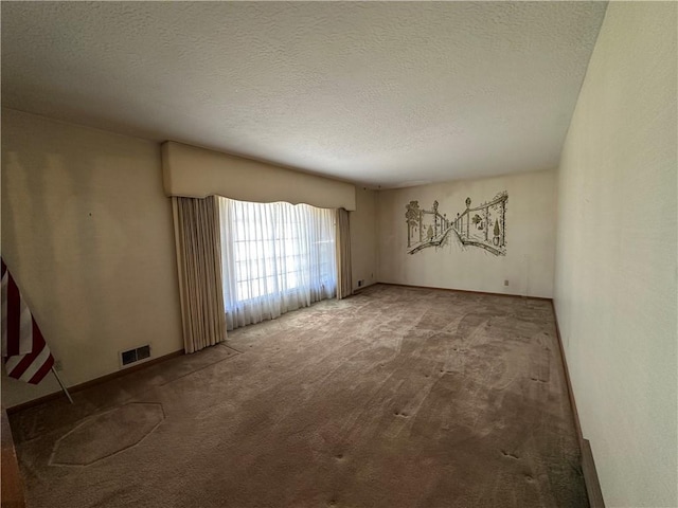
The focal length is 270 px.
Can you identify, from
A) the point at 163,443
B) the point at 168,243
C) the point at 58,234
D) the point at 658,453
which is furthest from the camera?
the point at 168,243

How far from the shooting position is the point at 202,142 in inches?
111

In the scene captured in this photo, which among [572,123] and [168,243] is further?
[168,243]

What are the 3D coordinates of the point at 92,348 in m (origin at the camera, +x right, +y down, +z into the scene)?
(-2.19, 0.84, 2.44)

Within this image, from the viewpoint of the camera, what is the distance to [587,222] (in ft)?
5.50

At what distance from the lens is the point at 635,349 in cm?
86

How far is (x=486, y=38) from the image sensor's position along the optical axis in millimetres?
1353

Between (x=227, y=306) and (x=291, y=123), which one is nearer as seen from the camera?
(x=291, y=123)

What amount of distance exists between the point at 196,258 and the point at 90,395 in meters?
1.47

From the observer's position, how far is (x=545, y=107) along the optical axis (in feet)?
7.03

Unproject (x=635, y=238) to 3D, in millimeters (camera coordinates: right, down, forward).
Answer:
(970, -50, 898)

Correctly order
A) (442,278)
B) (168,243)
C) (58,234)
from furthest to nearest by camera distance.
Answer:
(442,278), (168,243), (58,234)

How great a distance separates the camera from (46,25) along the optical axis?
122 cm

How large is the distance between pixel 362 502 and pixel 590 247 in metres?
1.83

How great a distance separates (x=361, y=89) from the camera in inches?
71.6

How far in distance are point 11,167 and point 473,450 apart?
12.3 feet

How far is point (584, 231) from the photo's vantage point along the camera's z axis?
178 cm

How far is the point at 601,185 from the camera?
4.43ft

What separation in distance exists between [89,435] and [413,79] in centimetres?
316

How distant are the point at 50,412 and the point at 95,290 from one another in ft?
3.13

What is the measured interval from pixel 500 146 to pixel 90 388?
15.7ft

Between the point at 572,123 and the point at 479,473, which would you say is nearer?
the point at 479,473

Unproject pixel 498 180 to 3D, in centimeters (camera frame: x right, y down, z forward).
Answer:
(294, -136, 505)
